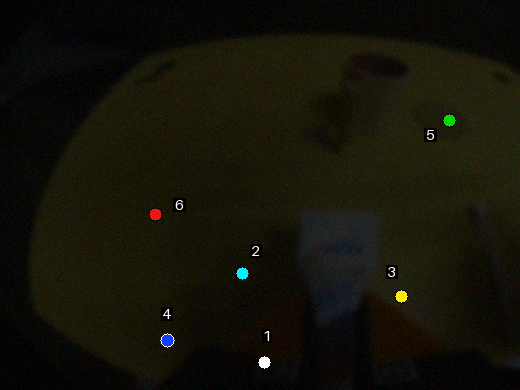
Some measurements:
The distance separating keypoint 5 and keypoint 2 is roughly 40 cm.
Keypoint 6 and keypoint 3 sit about 29 cm from each other.
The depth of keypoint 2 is 24 cm.
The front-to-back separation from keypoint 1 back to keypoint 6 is 22 cm.
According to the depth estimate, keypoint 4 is 21 cm from the camera.
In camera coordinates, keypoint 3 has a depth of 19 cm.
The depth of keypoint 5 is 30 cm.
